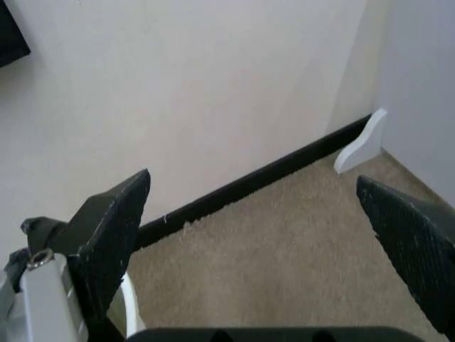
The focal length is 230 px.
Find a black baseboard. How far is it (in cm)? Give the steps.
Pixel: (152, 231)
Edges: (249, 174), (257, 189)
Span in pixels = √((257 − 249)² + (189 − 174)²) = 17 px
Real span ≈ 4.7 cm
Depth = focal length × real span / span in pixels = 230 × 4.7 / 17 = 63.6 cm
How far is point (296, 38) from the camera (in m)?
0.508
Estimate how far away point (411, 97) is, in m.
0.533
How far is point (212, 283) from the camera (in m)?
0.539
